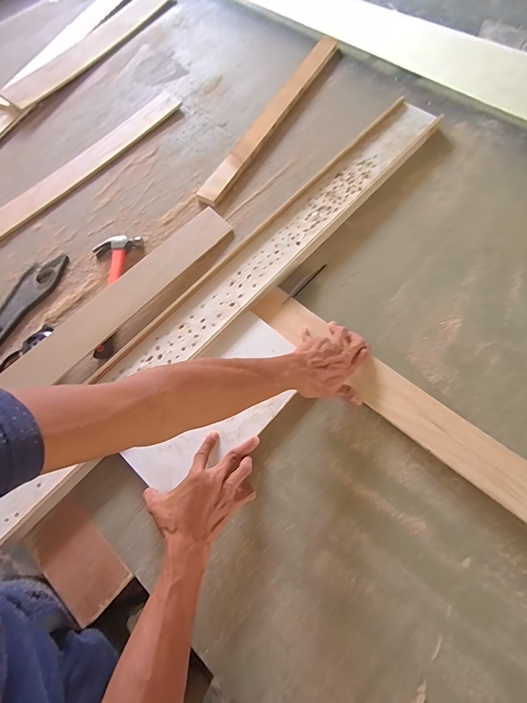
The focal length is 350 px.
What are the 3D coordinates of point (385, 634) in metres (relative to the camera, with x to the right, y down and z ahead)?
(0.161, 0.375, 0.465)

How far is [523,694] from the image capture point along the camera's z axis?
43.3 centimetres

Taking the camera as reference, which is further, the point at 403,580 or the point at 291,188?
the point at 291,188

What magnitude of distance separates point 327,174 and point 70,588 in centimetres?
87.3

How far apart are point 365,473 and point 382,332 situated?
24.7 cm

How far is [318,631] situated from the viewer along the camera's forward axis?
0.47 m

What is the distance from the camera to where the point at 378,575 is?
19.31 inches

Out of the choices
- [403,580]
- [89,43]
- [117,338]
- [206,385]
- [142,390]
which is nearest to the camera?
[142,390]

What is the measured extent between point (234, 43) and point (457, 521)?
1.30 meters

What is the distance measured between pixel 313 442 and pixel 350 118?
0.76m

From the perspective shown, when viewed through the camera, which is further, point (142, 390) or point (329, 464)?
point (329, 464)

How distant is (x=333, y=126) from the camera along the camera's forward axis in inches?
32.90

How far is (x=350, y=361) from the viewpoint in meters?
0.56

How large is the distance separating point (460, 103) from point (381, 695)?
3.954 ft

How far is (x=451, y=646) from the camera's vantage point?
456 mm

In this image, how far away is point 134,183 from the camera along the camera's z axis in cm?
81.3

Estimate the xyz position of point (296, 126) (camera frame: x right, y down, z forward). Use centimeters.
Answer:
(8.1, -55.1, 86.0)

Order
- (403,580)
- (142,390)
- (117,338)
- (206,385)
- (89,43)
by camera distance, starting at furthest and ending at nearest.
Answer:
(89,43), (117,338), (403,580), (206,385), (142,390)

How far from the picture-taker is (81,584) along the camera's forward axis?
0.50 meters

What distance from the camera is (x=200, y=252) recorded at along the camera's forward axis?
0.72 m

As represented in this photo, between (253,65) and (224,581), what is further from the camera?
(253,65)

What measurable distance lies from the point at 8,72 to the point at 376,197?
1147 mm

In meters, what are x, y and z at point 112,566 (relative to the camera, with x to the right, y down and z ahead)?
(-0.220, 0.314, 0.512)
